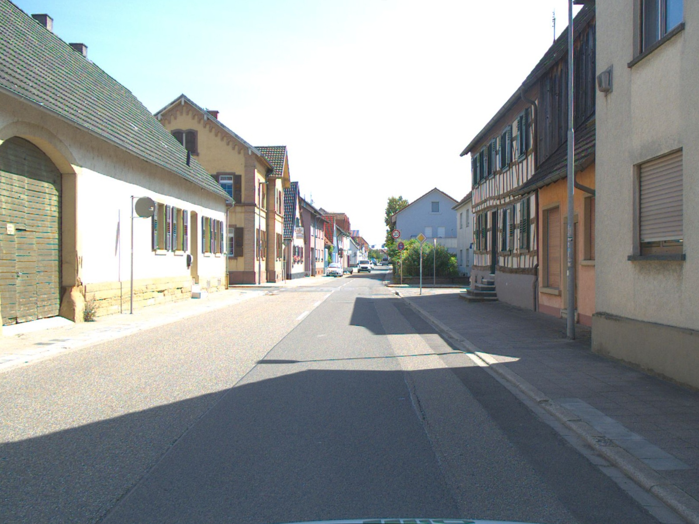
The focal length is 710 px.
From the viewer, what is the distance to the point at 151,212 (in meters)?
20.5

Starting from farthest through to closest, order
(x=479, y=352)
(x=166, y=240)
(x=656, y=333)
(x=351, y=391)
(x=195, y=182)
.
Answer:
(x=195, y=182)
(x=166, y=240)
(x=479, y=352)
(x=656, y=333)
(x=351, y=391)

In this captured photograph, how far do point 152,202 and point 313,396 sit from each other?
45.5 feet

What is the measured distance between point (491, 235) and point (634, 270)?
60.1 feet

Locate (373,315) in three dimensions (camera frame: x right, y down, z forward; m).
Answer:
(0.72, 1.50, 20.69)

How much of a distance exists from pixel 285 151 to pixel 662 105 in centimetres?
4784

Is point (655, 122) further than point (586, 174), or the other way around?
point (586, 174)

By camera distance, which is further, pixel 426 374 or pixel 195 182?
pixel 195 182

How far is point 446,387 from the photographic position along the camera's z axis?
8.56 metres

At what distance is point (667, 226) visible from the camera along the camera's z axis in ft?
29.9

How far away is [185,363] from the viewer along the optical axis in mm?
10682

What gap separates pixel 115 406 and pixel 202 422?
1.41 m

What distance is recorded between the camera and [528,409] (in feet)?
24.0

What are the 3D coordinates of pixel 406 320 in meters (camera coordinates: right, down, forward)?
(1.52, 1.49, 18.79)

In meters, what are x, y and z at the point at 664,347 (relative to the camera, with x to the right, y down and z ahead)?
(4.02, 1.04, 8.84)

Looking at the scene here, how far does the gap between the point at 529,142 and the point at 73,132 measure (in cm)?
1265

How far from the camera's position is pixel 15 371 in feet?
33.6

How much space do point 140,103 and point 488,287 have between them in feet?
67.7

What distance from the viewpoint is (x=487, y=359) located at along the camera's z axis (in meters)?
11.1

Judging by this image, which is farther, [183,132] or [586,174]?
[183,132]

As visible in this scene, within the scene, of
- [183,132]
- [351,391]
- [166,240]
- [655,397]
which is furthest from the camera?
[183,132]

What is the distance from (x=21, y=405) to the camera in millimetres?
7671

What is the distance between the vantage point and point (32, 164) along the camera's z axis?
15600mm
